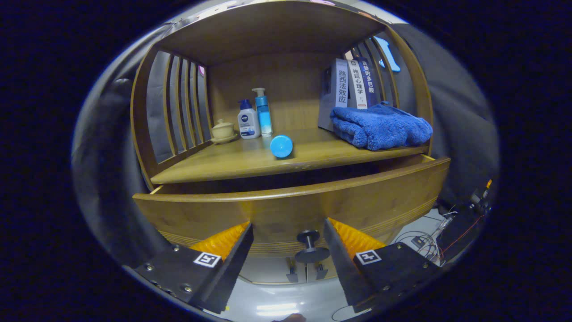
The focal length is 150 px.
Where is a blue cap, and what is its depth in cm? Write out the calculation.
Position in the image: (280, 144)
Edges: (270, 146), (292, 146)
Apparent size = 292 - 270 = 22 px
True size ≈ 3.1 cm
Distance = focal length × true size / apparent size = 150 × 3.1 / 22 = 21.1 cm
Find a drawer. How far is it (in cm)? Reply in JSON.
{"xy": [376, 195], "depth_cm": 13.7}
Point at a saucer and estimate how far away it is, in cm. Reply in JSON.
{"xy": [219, 141], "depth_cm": 42.1}
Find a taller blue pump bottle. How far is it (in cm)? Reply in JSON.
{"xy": [261, 99], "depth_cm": 40.5}
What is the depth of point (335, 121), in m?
0.30
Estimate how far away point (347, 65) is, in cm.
28.9
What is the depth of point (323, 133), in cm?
38.7
